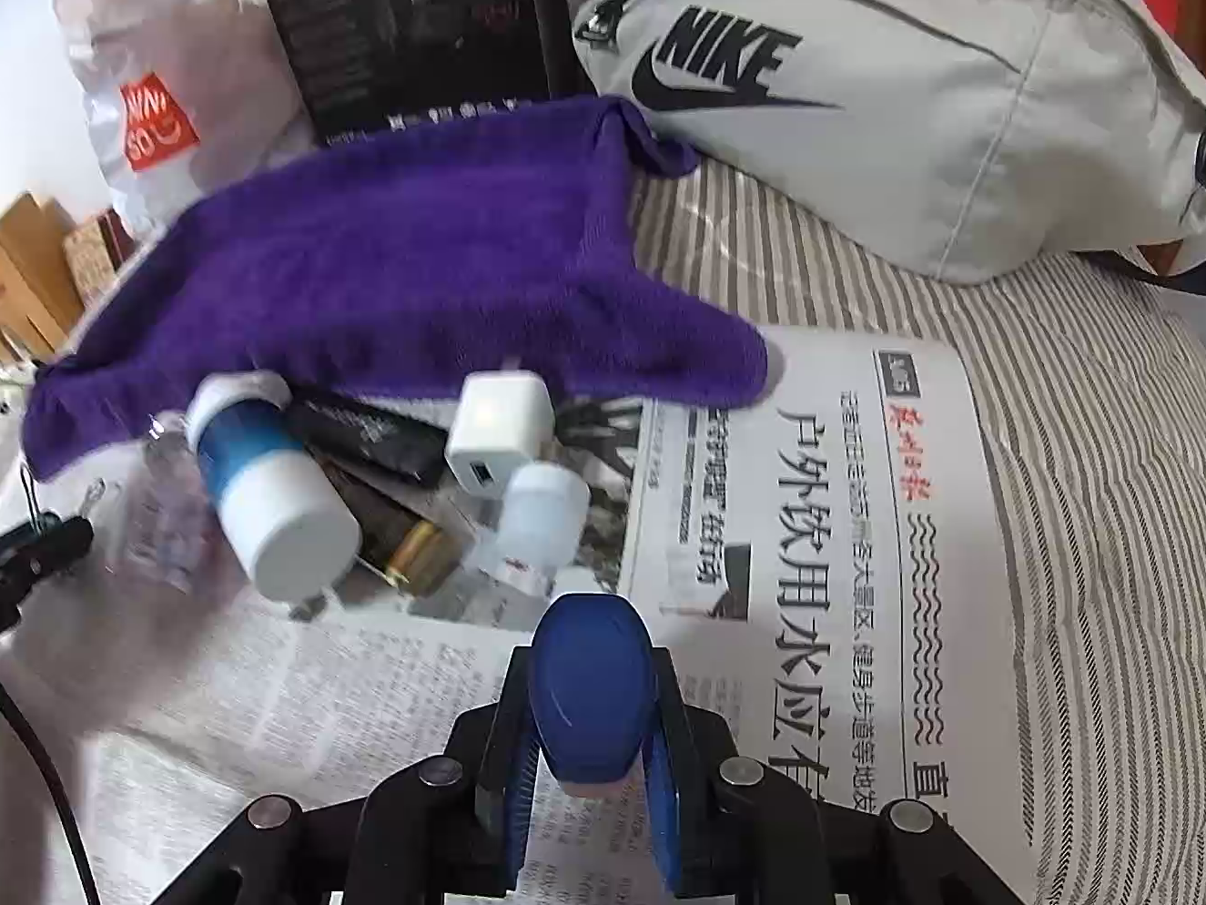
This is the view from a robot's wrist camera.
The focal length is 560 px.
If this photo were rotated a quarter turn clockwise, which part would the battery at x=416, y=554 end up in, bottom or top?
top
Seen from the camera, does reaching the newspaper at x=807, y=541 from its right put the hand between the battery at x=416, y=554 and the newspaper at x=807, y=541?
no
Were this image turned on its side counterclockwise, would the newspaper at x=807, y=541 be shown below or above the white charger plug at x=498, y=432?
above
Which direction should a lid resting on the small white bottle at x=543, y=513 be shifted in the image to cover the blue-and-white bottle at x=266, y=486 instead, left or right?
left
